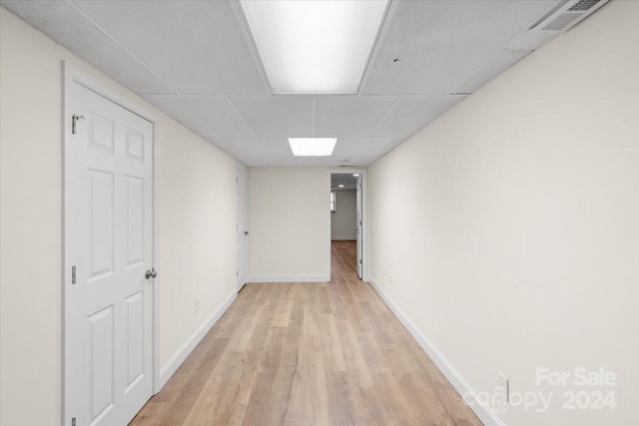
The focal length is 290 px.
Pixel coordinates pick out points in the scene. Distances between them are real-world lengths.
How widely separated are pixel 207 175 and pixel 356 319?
8.55 ft

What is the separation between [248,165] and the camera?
536 cm

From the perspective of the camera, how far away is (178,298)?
2.68 meters

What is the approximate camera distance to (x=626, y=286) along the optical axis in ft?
3.60

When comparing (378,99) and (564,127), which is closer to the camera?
(564,127)

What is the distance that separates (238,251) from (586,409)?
447cm

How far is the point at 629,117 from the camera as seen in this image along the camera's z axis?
3.55 ft

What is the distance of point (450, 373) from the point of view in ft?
7.88

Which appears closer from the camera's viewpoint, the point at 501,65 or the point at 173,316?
the point at 501,65

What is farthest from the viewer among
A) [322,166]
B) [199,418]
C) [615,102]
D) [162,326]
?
[322,166]

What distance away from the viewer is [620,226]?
3.65 feet

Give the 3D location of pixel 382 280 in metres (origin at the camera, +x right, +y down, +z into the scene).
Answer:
(1.02, 1.09, 4.67)

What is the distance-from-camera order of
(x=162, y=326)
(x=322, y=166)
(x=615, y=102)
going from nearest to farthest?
(x=615, y=102) → (x=162, y=326) → (x=322, y=166)

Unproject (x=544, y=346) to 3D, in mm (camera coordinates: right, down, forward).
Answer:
(1140, 678, 1474)

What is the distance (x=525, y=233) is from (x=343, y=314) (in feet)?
9.19

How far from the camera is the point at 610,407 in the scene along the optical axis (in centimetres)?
118

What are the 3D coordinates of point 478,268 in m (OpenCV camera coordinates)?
(1.12, 0.39, 2.05)

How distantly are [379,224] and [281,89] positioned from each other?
3.25 metres

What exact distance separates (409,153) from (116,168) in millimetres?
2850

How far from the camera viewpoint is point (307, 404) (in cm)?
215

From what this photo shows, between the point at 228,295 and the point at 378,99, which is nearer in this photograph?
the point at 378,99

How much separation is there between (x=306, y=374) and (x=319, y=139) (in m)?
2.51

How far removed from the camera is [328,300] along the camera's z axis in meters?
4.56
